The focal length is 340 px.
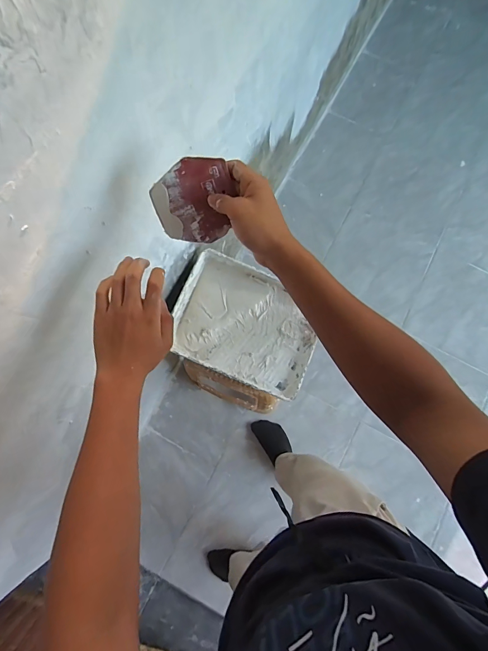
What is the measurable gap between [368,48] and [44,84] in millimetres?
1772

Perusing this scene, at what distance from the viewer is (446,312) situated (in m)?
1.333

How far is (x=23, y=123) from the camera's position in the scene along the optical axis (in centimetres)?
28.9

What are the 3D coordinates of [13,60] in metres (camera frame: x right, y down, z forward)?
(-0.174, -0.200, 0.256)

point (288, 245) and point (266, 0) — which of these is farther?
point (266, 0)

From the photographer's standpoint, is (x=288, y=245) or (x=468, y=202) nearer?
(x=288, y=245)

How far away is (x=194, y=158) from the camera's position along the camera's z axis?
38.2cm

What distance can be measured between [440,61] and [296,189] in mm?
900

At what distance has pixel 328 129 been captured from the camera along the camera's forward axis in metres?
1.405

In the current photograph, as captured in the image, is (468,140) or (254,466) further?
(468,140)

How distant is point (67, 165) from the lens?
35.7cm

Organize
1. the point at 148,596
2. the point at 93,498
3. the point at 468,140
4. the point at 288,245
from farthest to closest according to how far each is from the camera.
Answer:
the point at 468,140
the point at 148,596
the point at 288,245
the point at 93,498

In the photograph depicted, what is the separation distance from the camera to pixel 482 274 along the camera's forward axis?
52.71 inches

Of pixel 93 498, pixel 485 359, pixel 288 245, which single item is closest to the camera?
pixel 93 498

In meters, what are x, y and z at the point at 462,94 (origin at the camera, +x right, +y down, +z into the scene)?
(0.953, -1.007, 1.482)

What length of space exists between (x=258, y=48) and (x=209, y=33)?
0.674ft

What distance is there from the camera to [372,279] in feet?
4.424

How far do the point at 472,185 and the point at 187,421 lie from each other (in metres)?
1.486

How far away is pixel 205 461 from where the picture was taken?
122.4cm

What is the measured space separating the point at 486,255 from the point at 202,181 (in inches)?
55.13

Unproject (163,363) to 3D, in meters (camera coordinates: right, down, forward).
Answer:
(-0.299, 0.139, 1.258)

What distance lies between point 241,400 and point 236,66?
2.890 feet

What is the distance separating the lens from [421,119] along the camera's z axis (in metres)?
1.459
